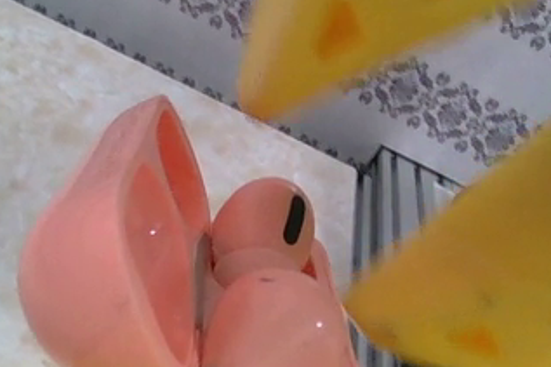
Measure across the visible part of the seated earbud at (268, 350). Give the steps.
True size ≈ 1.4 cm
Opposite edges: (203, 343), (340, 359)
Apparent size = √((340 - 203)² + (359 - 343)²) = 138 px
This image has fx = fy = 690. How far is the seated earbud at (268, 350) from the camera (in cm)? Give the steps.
Distance = focal length · true size / apparent size = 690 · 1.4 / 138 = 7.0 cm
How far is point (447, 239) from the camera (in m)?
0.101
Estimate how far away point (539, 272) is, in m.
0.085
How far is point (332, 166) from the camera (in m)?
0.678
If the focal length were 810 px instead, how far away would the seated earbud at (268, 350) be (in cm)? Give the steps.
Distance = focal length · true size / apparent size = 810 · 1.4 / 138 = 8.2 cm
